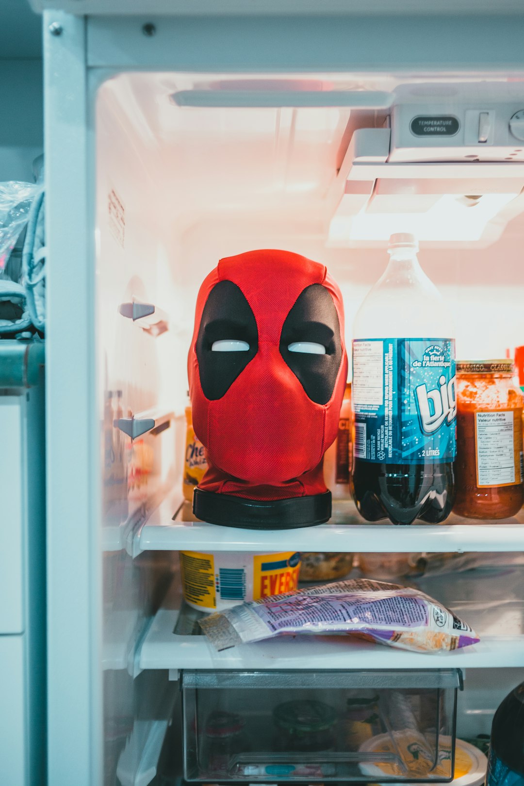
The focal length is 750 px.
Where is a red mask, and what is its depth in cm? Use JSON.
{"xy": [268, 376], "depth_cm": 73.3}
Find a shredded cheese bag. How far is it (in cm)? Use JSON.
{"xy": [345, 617], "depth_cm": 75.7}
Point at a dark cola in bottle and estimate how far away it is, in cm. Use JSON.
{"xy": [404, 396], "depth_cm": 74.7}
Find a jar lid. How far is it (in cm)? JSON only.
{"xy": [305, 716], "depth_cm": 80.6}
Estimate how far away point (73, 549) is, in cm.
63.6
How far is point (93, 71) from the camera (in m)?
0.637
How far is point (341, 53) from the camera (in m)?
0.634
